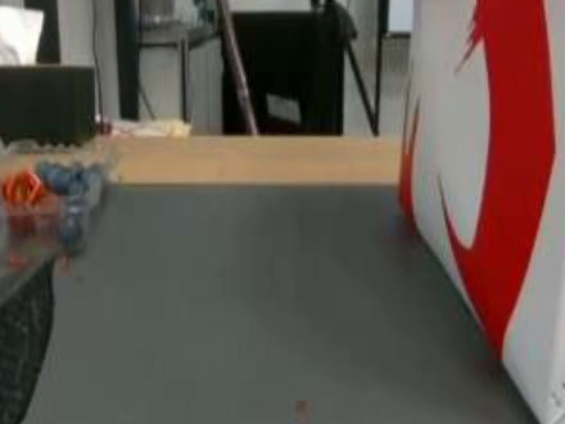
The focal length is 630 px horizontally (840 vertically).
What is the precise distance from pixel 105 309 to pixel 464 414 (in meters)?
0.207

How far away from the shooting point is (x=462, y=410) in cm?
27.4

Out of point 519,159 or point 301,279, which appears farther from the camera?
point 301,279

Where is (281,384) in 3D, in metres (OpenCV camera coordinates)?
(-0.001, 0.062, 0.294)

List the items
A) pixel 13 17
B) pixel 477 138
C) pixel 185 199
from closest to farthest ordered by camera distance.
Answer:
pixel 477 138 → pixel 185 199 → pixel 13 17

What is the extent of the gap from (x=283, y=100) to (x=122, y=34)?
1.321 metres

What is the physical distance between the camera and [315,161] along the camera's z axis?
0.719 metres

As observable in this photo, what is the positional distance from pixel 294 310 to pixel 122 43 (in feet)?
3.969

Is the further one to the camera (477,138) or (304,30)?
(304,30)

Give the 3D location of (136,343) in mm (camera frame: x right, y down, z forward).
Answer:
(-78, 52, 326)

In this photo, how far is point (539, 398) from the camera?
0.257m

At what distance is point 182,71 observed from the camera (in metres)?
1.892

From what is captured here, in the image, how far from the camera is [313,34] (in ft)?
8.664

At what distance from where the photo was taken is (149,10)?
6.482 ft

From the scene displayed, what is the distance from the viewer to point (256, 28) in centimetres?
272.0

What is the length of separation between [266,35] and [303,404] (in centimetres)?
251.9

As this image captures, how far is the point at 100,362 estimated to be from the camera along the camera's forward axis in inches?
12.18

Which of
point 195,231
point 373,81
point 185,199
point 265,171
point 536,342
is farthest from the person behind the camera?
point 373,81

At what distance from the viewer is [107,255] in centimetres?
44.1

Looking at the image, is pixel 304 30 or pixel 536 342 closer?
pixel 536 342

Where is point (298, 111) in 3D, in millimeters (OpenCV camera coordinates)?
(65, -323, 2702)

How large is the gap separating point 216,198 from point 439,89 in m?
0.263

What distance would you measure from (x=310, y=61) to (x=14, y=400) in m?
2.605
